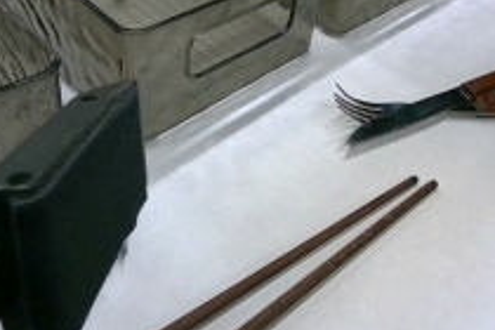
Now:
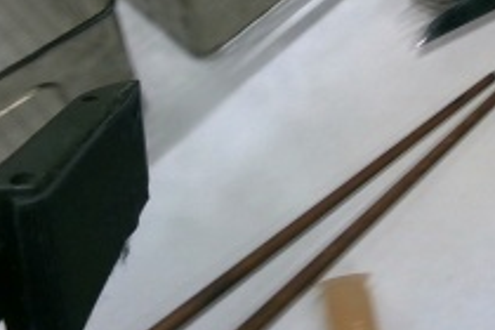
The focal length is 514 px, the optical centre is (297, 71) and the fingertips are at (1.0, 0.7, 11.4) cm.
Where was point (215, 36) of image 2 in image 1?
[152, 125]
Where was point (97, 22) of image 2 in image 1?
[38, 80]
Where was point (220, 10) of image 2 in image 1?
[159, 99]
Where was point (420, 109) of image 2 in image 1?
[343, 206]
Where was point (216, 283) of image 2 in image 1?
out of view
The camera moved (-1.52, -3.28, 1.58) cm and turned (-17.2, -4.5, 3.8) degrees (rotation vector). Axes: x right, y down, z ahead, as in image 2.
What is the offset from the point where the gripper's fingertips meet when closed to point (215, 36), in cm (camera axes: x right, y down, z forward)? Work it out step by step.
Same point in image 1: (152, 125)
Lens distortion: small
Without the rotation = (152, 125) rotated by (17.2, 4.5, -3.8) degrees = (192, -22)
Disparity in y = -22 - 36 = -58 px
Pixels from centre = -22 - 71 = -93 px
Depth = (focal length * move down - pixels from centre * move ahead) / disparity = (514 * (-3.28) - (-93) * 1.58) / (-58) = (-1685.92 - (-146.94)) / (-58) = -1538.98 / (-58) = 26.5 cm
Right of the camera = (x - centre x) * depth / focal length = (215 - 297) * 26.5 / 514 = -4.2 cm
Down from the camera = (y - centre y) * depth / focal length = (36 - 71) * 26.5 / 514 = -1.8 cm
From the fingertips = (right, down, depth) - fingertips = (-4.2, -1.8, 26.5) - (1.0, 0.7, 11.4) = (-5.2, -2.5, 15.1) cm
Would closing now pinch that exact spot? no
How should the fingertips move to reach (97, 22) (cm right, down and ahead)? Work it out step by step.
Same point in image 1: (38, 80)
Lens distortion: small
Without the rotation = (38, 80) rotated by (17.2, 4.5, -3.8) degrees = (75, -59)
Disparity in y = -59 - 22 = -81 px
Pixels from centre = -59 - 71 = -130 px
Depth = (focal length * move down - pixels from centre * move ahead) / disparity = (514 * (-3.28) - (-130) * 1.58) / (-81) = (-1685.92 - (-205.4)) / (-81) = -1480.52 / (-81) = 18.3 cm
Right of the camera = (x - centre x) * depth / focal length = (97 - 297) * 18.3 / 514 = -7.1 cm
Down from the camera = (y - centre y) * depth / focal length = (22 - 71) * 18.3 / 514 = -1.7 cm
From the fingertips = (right, down, depth) - fingertips = (-7.1, -1.7, 18.3) - (1.0, 0.7, 11.4) = (-8.1, -2.4, 6.9) cm
Would closing now pinch that exact spot? no
